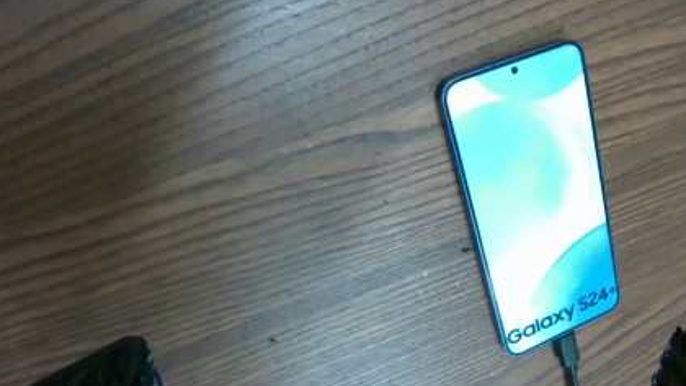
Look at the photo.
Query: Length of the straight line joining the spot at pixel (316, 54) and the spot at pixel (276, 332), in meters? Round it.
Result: They're about 0.13 m apart.
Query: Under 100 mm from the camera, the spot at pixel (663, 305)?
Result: no
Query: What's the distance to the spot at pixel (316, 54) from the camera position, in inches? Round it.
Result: Roughly 9 in from the viewpoint.
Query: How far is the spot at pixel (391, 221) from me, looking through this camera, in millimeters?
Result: About 253 mm.
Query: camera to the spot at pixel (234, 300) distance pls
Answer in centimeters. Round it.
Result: Looks like 25 cm.
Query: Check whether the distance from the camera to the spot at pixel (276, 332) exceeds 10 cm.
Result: yes
